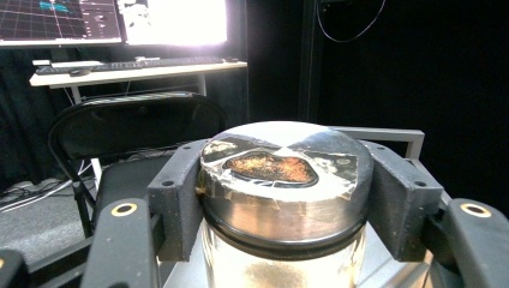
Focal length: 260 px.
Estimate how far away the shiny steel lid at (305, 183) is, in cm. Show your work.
Physical size ≈ 4.8 cm
Edge pixels: (200, 175), (368, 189)
Size in pixels = √((368 − 200)² + (189 − 175)²) = 169 px
Depth = focal length × physical size ÷ size in pixels = 260 × 4.8 ÷ 169 = 7.4 cm
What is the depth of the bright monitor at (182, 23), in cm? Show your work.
Physical size ≈ 71.9 cm
Edge pixels: (124, 23), (226, 23)
Size in pixels = 226 − 124 = 102 px
Depth = focal length × physical size ÷ size in pixels = 260 × 71.9 ÷ 102 = 183.3 cm
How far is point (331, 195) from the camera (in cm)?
6.5
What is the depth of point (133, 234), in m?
0.057
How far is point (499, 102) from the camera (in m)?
0.763
